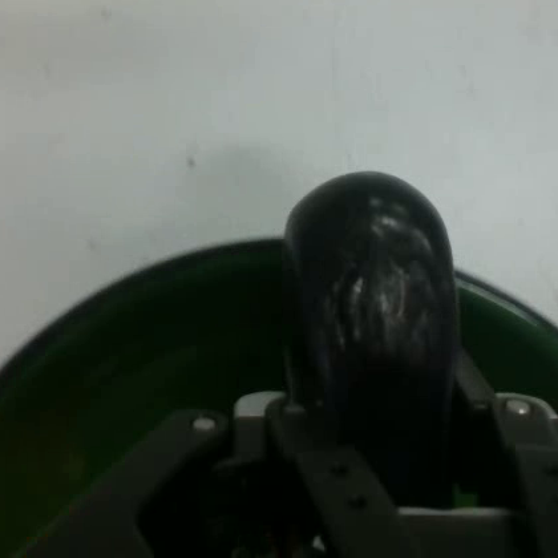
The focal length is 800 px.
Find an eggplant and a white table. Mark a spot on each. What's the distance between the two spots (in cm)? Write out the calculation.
Eggplant: at (373, 304), depth ≈ 14.9 cm
White table: at (80, 81), depth ≈ 27.9 cm
Offset in the image plane ≈ 10.4 cm
Depth offset = 27.9 - 14.9 = 13.0 cm
Straight-line distance = √(offset in the image plane² + depth offset²) = √(10.4² + 13.0²) = 16.6 cm
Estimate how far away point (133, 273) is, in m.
0.26
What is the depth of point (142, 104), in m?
0.28
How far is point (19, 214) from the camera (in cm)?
26.7
